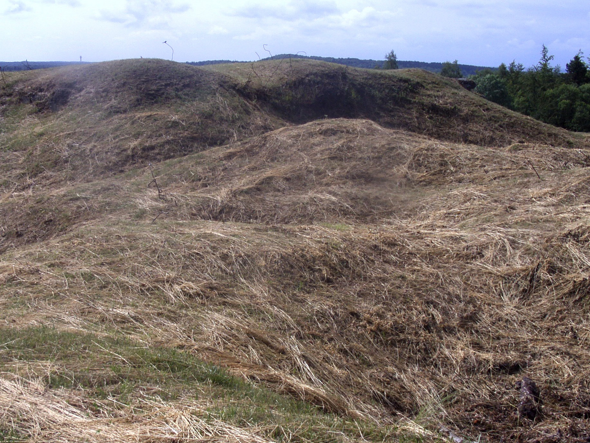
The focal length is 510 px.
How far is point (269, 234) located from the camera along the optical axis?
7325mm

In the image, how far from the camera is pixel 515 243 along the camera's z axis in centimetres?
667

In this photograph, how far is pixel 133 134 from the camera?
12206 millimetres

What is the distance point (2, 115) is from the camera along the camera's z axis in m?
13.7

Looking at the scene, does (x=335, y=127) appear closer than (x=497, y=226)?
No

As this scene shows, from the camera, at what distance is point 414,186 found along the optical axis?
967 centimetres

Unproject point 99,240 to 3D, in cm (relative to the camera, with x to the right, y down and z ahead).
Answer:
(-280, 27, 712)

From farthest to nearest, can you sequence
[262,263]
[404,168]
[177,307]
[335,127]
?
[335,127]
[404,168]
[262,263]
[177,307]

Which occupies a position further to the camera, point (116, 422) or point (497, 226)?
point (497, 226)

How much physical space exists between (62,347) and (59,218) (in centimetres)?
492

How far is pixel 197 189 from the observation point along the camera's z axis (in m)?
9.61

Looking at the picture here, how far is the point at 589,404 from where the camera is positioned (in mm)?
4609

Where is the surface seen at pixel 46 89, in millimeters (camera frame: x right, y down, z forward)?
(-7323, -3881, 14499)

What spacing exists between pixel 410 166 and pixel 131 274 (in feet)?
20.4

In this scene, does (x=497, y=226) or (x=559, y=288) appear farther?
(x=497, y=226)

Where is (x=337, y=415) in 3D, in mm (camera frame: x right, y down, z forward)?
(312, 1446, 3878)

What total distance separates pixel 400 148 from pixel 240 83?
22.5ft

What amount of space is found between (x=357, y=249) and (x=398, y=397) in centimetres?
248

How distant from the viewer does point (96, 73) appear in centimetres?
1508

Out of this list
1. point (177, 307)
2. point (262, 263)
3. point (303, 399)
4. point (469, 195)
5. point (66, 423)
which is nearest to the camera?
point (66, 423)

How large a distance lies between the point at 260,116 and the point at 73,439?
12371 millimetres

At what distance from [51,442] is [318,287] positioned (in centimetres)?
366

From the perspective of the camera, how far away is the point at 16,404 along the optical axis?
3174 mm
